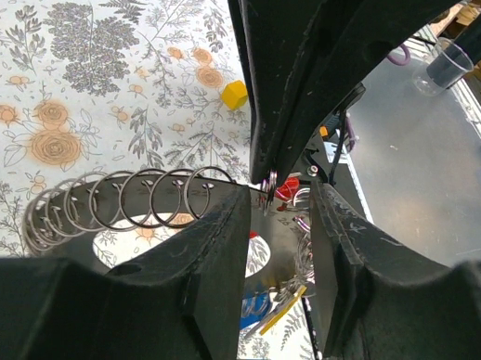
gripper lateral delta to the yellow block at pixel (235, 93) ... left 2.4 in
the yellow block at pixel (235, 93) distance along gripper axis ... 11.6 in
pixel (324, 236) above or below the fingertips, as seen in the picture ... below
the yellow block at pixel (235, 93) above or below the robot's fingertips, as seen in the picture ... above
